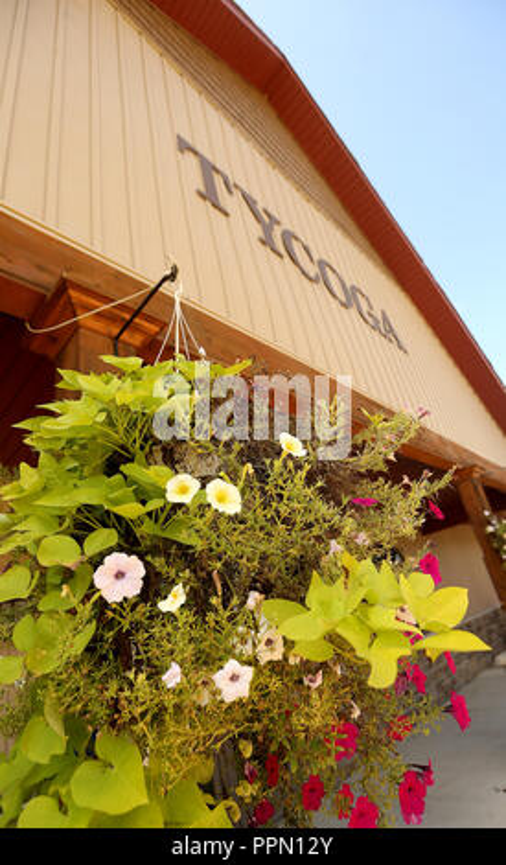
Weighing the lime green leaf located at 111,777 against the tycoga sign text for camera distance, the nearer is the lime green leaf.
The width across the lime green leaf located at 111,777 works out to 0.08 metres.
